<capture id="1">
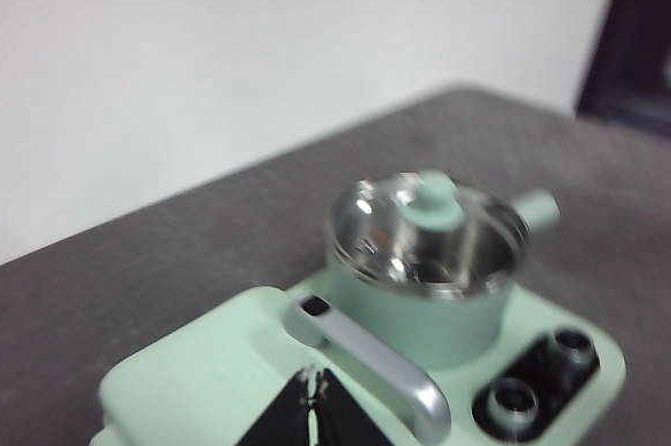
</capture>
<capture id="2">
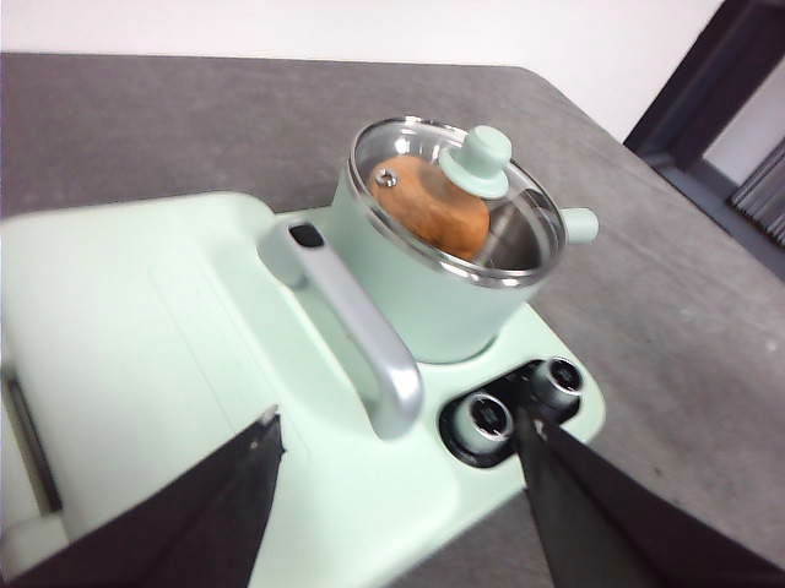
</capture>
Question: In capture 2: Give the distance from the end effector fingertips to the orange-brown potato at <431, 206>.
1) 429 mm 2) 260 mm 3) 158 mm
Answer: 2) 260 mm

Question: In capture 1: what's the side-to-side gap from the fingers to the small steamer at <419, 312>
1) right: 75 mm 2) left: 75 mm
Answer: 1) right: 75 mm

